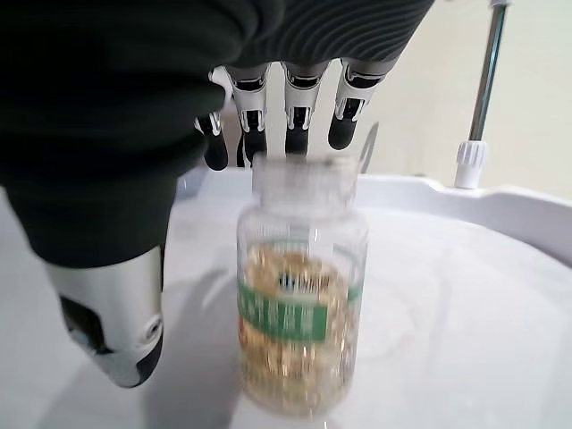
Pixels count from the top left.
Q1. Say the depth of pixel (117,102).
a. 1.4 inches
b. 2.0 inches
A1. a

Q2. How far back from the lens is pixel (131,344)?
a. 2.4 inches
b. 1.5 inches
c. 3.7 inches
A2. a

Q3. How far away from the viewer does pixel (96,221) sit?
a. 3.6 inches
b. 1.8 inches
A3. b

Q4. What is the true 3D distance from pixel (117,102) to pixel (147,257)?
a. 1.1 inches
b. 2.0 inches
A4. a

Q5. How far is pixel (96,221) to pixel (107,145)? I need it in inches.
A5. 0.5 inches

